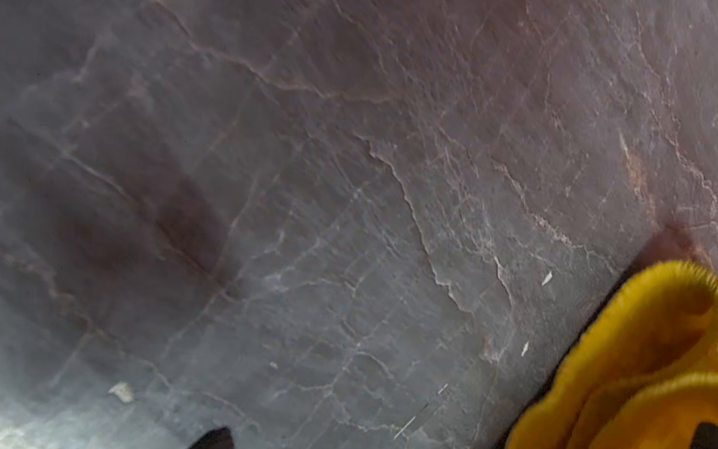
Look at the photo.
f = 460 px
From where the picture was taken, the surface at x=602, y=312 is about 19.5 centimetres away.
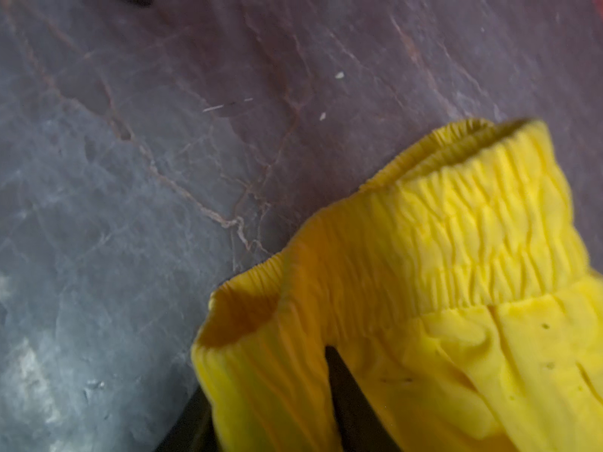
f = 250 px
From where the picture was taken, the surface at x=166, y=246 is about 9.7 centimetres away.
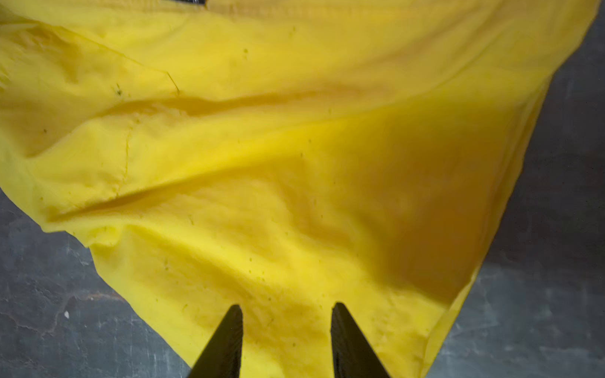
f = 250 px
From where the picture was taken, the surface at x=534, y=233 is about 15.5 centimetres away.
